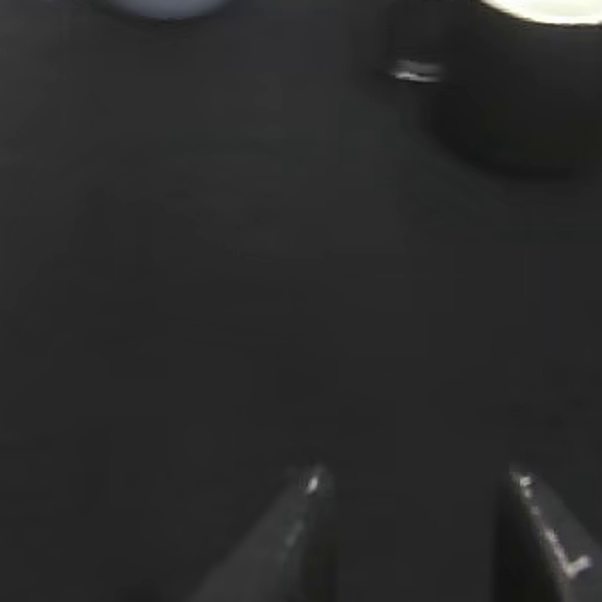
[request] How much does the wrist need to advance for the fingertips to be even with the black cup located at x=524, y=61?
[reply] 11in
[request] how far left-right is the black cup located at x=524, y=61 relative to the hand
[reply] right by 2in
[request] In the gripper's camera frame: up or down to point at the black cup located at x=524, y=61?
[reply] up
